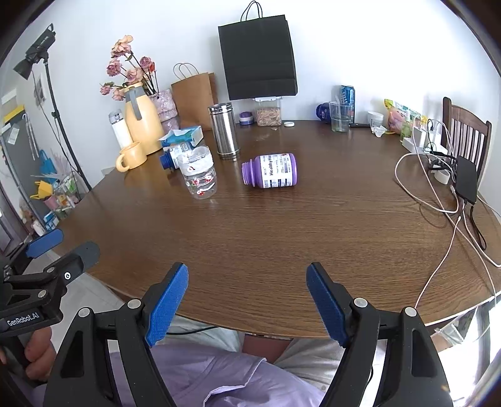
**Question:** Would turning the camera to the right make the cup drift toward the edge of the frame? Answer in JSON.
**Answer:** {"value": "no"}

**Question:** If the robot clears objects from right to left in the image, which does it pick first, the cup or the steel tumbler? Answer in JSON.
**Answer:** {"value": "the cup"}

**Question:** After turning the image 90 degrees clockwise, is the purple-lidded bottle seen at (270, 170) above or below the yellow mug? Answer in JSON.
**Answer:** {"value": "below"}

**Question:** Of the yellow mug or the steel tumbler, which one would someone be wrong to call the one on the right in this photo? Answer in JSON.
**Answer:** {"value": "the yellow mug"}

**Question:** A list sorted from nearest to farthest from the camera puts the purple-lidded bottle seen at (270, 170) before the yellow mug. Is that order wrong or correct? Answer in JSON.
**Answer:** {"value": "correct"}

